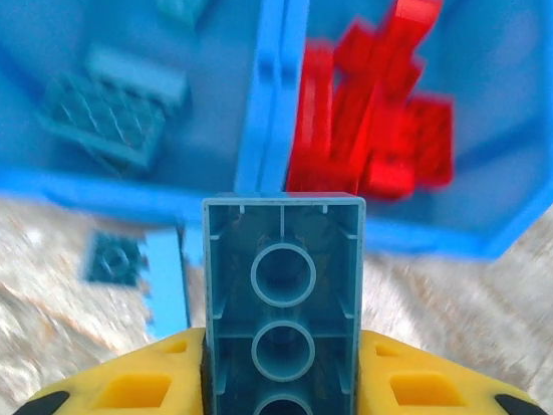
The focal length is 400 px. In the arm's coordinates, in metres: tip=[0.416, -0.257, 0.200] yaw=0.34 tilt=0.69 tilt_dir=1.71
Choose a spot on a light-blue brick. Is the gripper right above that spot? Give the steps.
Light-blue brick: pixel (282, 297)
Spot straight below the gripper: (280, 354)
Gap right in the picture ≈ -0.002 m
Gap up in the picture ≈ 0.012 m
Picture right, in the arm's axes = (cos(yaw), sin(yaw)) = (cos(0.34), sin(0.34)) = (0.943, 0.333)
Picture up, in the arm's axes = (-sin(yaw), cos(yaw)) = (-0.333, 0.943)
Move = gap right * picture right + gap up * picture up = -0.002 * (0.943, 0.333) + 0.012 * (-0.333, 0.943) = (-0.006, 0.011) m
Target = tip + move = (0.416, -0.257) + (-0.006, 0.011) = (0.410, -0.246) m
Distance to move = sqrt((-0.006)^2 + 0.011^2) = 0.013 m
Lined up (within 0.02 m)? 0.013 < 0.02, so yes
